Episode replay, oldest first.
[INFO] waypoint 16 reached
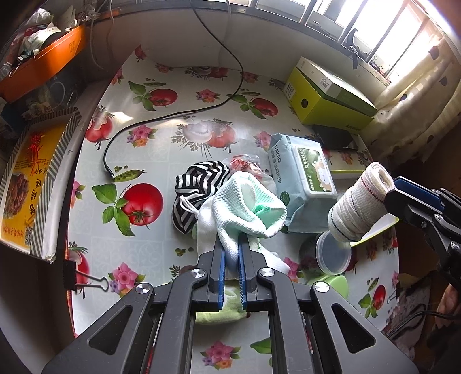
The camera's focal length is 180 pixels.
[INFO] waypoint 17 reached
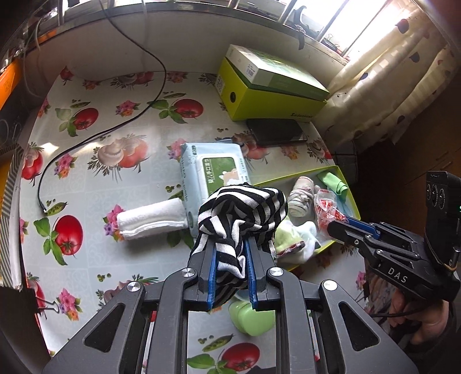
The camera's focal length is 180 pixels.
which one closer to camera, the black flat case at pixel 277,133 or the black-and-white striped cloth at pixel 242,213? the black-and-white striped cloth
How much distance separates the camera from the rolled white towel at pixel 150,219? ~23.1 cm
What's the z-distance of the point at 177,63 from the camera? ~36.0 cm
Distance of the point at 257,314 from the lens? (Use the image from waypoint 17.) ~18.8 cm
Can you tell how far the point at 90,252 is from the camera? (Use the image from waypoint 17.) ~20.1 cm
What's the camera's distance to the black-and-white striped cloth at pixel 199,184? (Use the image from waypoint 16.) ~22.6 cm
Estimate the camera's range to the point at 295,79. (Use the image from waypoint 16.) ~37.8 cm
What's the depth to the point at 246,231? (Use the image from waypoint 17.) ~11.0 cm
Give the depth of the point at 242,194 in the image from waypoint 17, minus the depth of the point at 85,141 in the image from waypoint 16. -11.4 cm
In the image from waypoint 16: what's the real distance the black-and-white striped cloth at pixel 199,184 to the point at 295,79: ~39.6 cm
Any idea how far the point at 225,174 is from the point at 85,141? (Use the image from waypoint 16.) ~25.9 cm
